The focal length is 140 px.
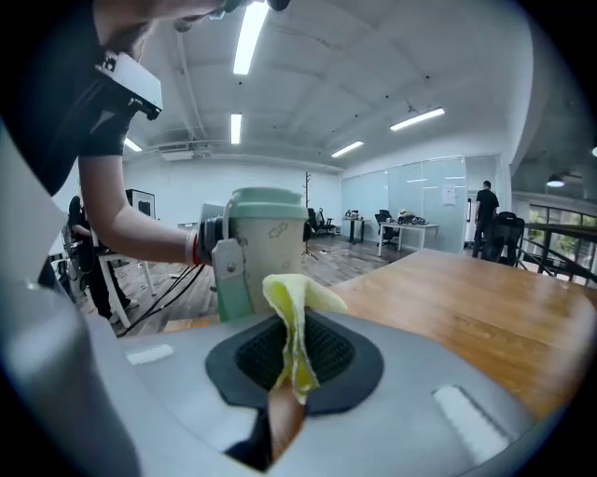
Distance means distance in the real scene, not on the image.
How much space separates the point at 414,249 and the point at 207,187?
21.096 ft

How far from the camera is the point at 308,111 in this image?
2974mm

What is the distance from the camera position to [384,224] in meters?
2.728

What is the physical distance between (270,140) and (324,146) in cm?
209.7

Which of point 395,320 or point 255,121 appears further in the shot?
point 255,121

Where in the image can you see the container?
(266,246)

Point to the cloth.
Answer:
[294,335]

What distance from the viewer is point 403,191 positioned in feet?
10.927

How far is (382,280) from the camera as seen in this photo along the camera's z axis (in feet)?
1.160

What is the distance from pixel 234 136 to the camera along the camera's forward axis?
8.933ft

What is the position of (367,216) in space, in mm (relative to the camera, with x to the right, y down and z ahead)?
(2442, -815, 4643)

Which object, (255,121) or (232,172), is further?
(232,172)

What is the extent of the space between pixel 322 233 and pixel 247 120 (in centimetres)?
465.8

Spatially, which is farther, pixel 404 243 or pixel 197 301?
pixel 404 243

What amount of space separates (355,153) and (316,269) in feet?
16.017

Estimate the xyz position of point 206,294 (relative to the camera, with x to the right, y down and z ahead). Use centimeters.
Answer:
(-120.3, 73.2, 162.2)

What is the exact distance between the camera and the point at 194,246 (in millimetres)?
231

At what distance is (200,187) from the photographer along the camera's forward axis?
3936 millimetres

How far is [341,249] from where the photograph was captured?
3.585 meters
